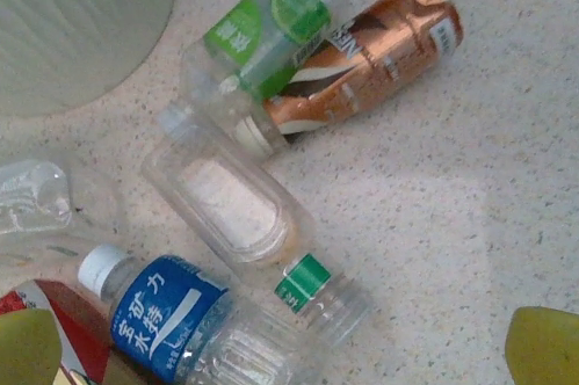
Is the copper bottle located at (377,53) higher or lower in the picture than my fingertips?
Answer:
Higher.
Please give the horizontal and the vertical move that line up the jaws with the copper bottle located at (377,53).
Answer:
62 mm right, 7 mm up.
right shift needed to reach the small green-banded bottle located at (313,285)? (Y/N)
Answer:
Y.
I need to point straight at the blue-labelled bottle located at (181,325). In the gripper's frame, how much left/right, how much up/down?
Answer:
52 mm left, 116 mm down.
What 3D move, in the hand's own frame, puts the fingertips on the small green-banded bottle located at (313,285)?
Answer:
20 mm right, 106 mm down, 133 mm forward.
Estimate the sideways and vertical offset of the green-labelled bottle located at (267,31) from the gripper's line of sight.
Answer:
7 mm left, 16 mm up.
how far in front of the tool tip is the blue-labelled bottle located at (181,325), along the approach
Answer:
113 mm.
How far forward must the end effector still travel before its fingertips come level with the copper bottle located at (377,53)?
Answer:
218 mm.
